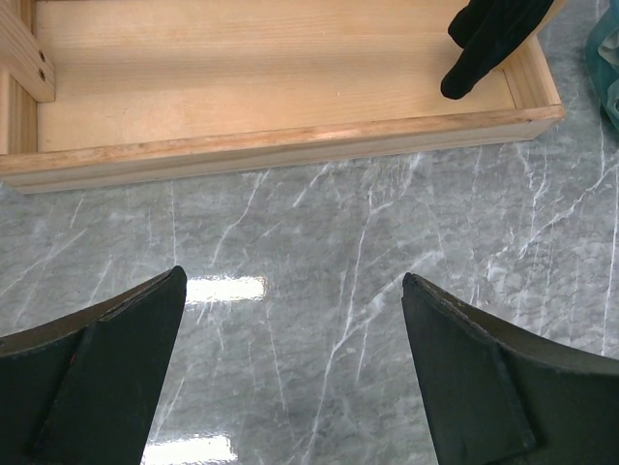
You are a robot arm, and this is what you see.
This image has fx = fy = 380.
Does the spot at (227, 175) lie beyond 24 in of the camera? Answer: nope
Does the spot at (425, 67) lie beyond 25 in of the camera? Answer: nope
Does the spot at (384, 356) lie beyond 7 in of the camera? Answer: yep
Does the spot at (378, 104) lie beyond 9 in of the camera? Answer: yep
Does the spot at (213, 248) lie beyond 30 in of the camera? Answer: nope
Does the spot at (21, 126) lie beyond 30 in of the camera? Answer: nope
